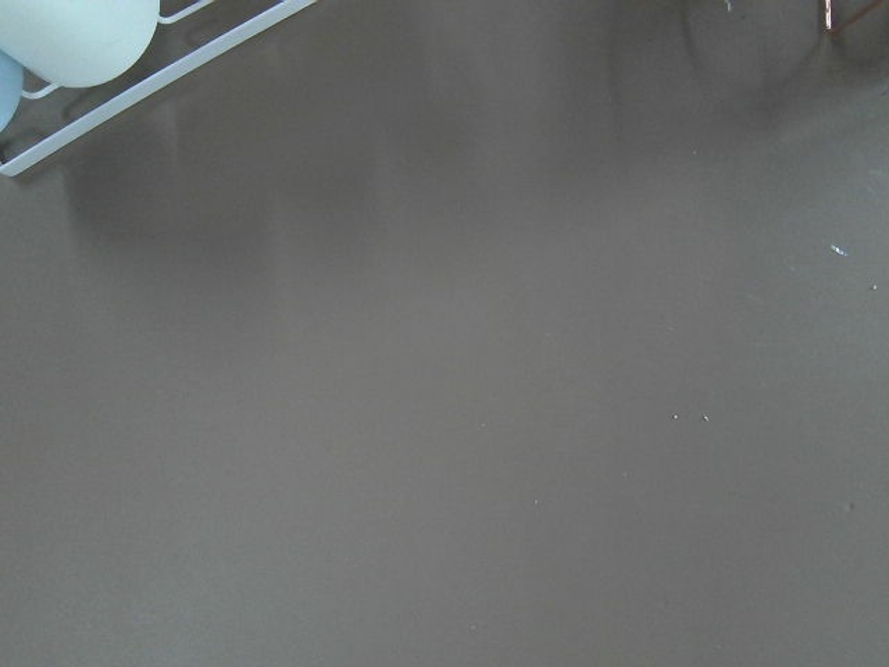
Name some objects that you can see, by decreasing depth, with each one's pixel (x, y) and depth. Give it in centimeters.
- light blue cup: [11, 72], 29.5 cm
- white cup: [67, 43], 26.8 cm

